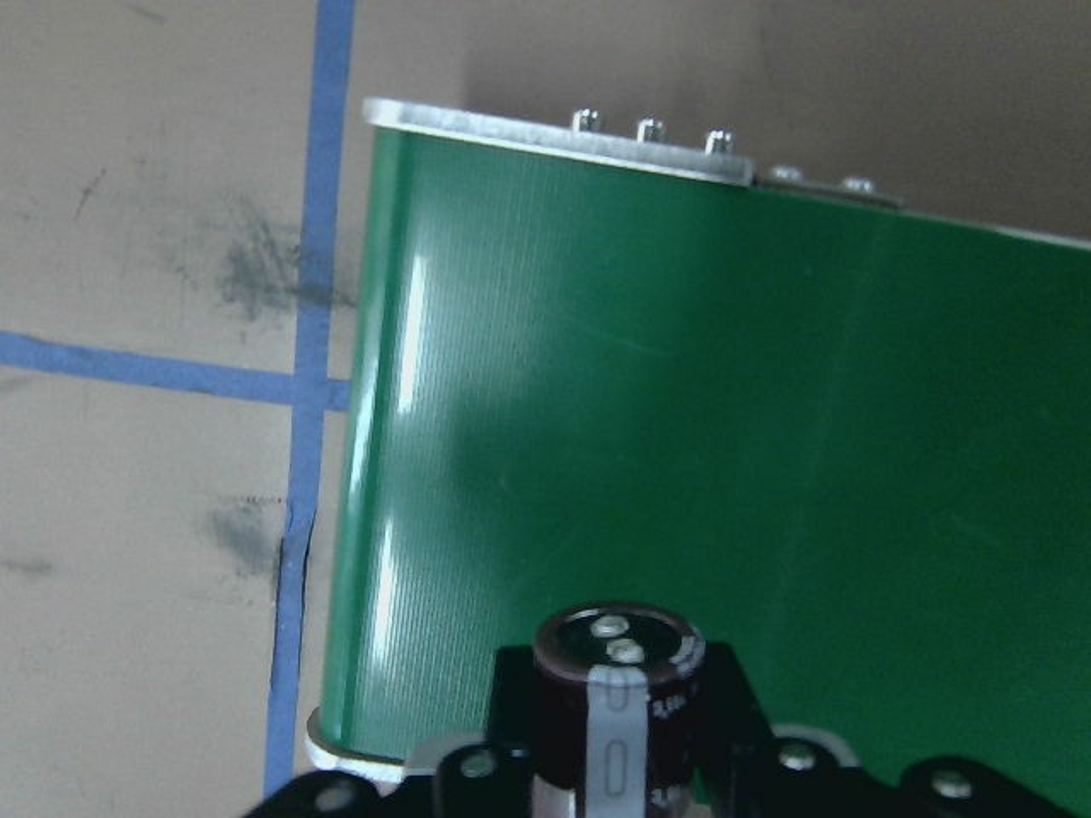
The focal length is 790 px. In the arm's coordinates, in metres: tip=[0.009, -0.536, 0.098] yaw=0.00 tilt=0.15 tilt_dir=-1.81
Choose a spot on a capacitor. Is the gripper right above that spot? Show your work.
Capacitor: at (616, 663)
Where the gripper would land: (606, 616)
Error right in the image ≈ 0.000 m
Error up in the image ≈ 0.025 m, ignoring height (the point only appears below the landing spot because of the viewpoint)
Image right, in the arm's axes = (cos(yaw), sin(yaw)) = (cos(0.00), sin(0.00)) = (1.000, 0.000)
Image up, in the arm's axes = (-sin(yaw), cos(yaw)) = (0.000, 1.000)
Move = error right · image right + error up · image up = 0.000 · (1.000, 0.000) + 0.025 · (0.000, 1.000) = (0.000, 0.025) m
New position = tip + move = (0.009, -0.536) + (0.000, 0.025) = (0.009, -0.511) m
Length of the move = √(0.000² + 0.025²) = 0.025 m
Lined up (within 0.02 m)? 0.025 ≥ 0.02, so no
